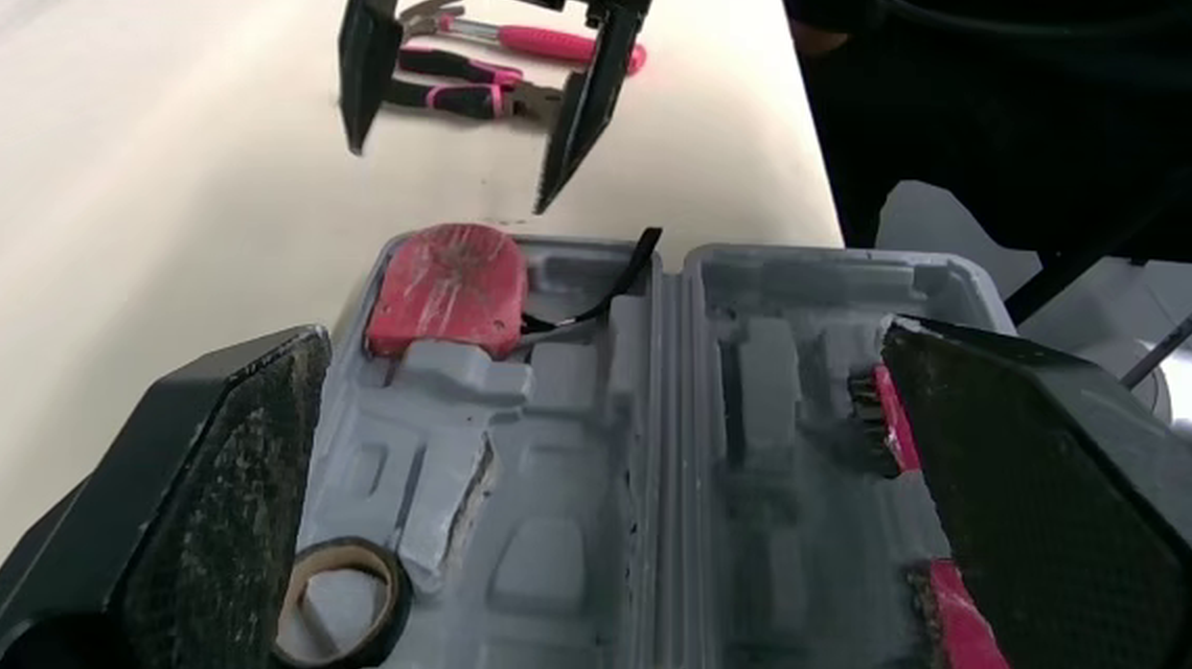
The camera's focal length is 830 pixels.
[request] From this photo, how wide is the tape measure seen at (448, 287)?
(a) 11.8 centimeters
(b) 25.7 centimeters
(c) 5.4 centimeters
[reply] c
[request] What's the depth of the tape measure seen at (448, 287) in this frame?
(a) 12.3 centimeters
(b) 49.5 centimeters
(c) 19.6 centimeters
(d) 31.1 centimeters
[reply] d
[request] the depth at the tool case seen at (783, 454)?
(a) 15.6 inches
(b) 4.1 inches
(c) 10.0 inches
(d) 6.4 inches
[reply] c
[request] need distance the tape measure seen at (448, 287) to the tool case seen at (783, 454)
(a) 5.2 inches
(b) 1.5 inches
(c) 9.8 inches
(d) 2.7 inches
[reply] a
